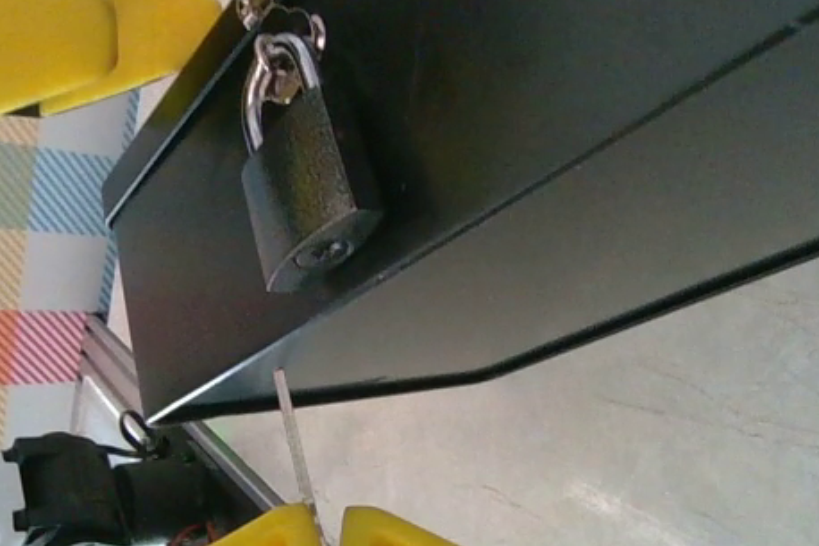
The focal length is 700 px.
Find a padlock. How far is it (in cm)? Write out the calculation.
Position in the image: (306, 174)
Endpoints: (274, 35), (328, 268)
Span in pixels = √((328 - 274)² + (268 - 35)²) = 239 px
Real span ≈ 5.0 cm
Depth = focal length × real span / span in pixels = 700 × 5.0 / 239 = 14.6 cm
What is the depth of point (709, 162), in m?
0.118
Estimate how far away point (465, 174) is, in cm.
11.9
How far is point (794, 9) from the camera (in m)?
0.081
